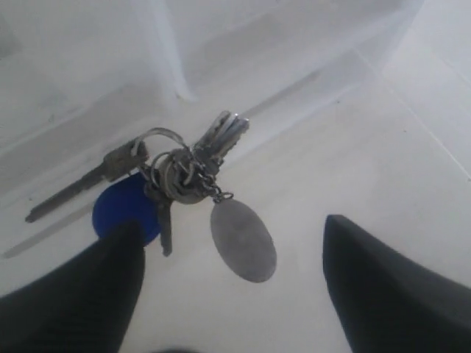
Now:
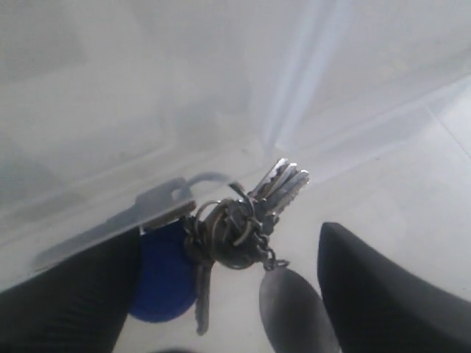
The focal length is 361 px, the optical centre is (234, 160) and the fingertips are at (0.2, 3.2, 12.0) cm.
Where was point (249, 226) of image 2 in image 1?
[192, 168]
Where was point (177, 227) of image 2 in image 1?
[138, 176]
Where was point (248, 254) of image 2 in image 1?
[197, 190]
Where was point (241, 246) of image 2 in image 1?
[190, 185]
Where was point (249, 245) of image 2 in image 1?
[196, 183]
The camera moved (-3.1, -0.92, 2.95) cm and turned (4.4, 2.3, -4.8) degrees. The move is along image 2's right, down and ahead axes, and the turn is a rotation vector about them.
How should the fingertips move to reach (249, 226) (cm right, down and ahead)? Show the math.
Match in image 1: (192, 168)
Lens distortion: small
With the camera's turn undone = (192, 168) rotated by (-4.4, -2.3, 4.8) degrees = (175, 192)
Shift in x = 175 − 249 = -74 px
Pixels from centre = 175 − 234 = -59 px
Depth = (focal length × move right − pixels from centre × move ahead) ÷ shift = (361 × (-3.1) − (-59) × 2.95) ÷ (-74) = (-1119.1 − (-174.05)) ÷ (-74) = -945.05 ÷ (-74) = 12.8 cm
Right of the camera = (x − centre x) × depth ÷ focal length = (249 − 234) × 12.8 ÷ 361 = 0.5 cm
Down from the camera = (y − centre y) × depth ÷ focal length = (226 − 160) × 12.8 ÷ 361 = 2.3 cm
From the fingertips = (right, down, depth) − fingertips = (0.5, 2.3, 12.8) − (0.2, 3.2, 12.0) = (0.3, -0.9, 0.8) cm
Between the fingers? maybe
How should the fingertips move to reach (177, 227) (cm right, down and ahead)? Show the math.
Match in image 1: (138, 176)
Lens distortion: small
With the camera's turn undone = (138, 176) rotated by (-4.4, -2.3, 4.8) degrees = (120, 195)
Shift in x = 120 − 177 = -57 px
Pixels from centre = 120 − 234 = -114 px
Depth = (focal length × move right − pixels from centre × move ahead) ÷ shift = (361 × (-3.1) − (-114) × 2.95) ÷ (-57) = (-1119.1 − (-336.3)) ÷ (-57) = -782.8 ÷ (-57) = 13.7 cm
Right of the camera = (x − centre x) × depth ÷ focal length = (177 − 234) × 13.7 ÷ 361 = -2.2 cm
Down from the camera = (y − centre y) × depth ÷ focal length = (227 − 160) × 13.7 ÷ 361 = 2.5 cm
From the fingertips = (right, down, depth) − fingertips = (-2.2, 2.5, 13.7) − (0.2, 3.2, 12.0) = (-2.4, -0.7, 1.7) cm
Between the fingers? no
